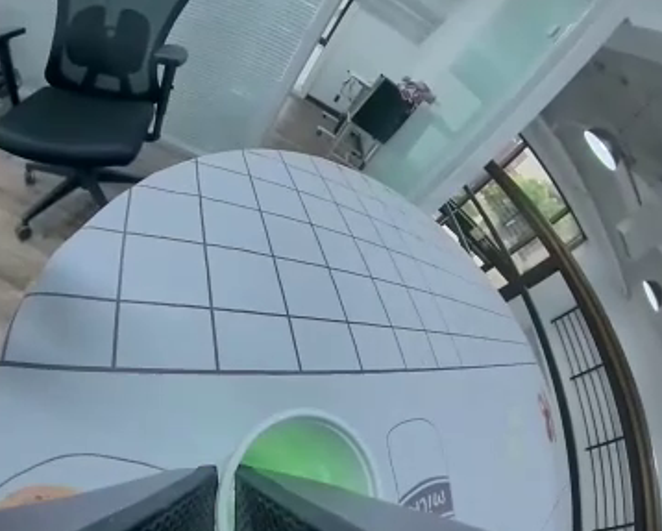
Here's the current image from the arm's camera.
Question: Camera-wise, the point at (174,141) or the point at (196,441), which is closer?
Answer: the point at (196,441)

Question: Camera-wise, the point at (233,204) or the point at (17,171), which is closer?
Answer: the point at (233,204)

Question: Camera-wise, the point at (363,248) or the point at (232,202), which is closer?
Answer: the point at (232,202)

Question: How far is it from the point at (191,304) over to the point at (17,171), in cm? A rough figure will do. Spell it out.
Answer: one hundred fifty-six centimetres

